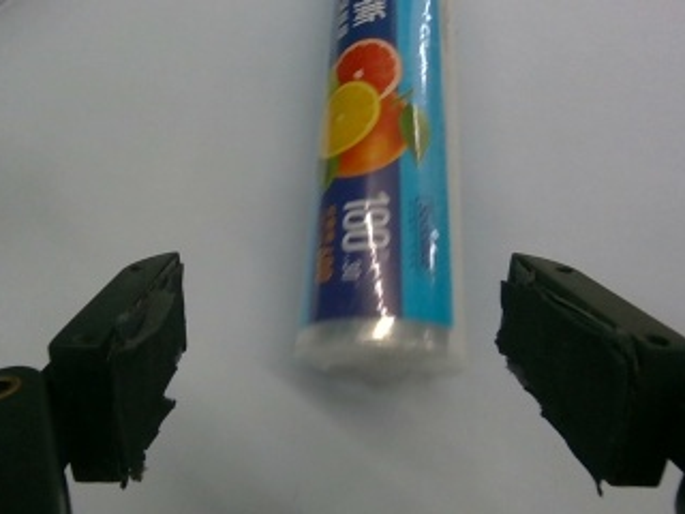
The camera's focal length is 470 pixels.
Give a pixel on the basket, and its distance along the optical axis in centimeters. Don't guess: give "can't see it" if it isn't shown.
can't see it
Could you tell me how far apart the surface at (x=236, y=350) and the surface at (x=206, y=245) really are in centimeters? Digits only.
5.3
Give the pixel coordinates of a blue roll. Don't guess: give "can't see it" if it isn't shown.
(x=386, y=180)
If I'm looking through this camera, how far away is the surface at (x=279, y=382) in centimeters? Digits only.
19.5
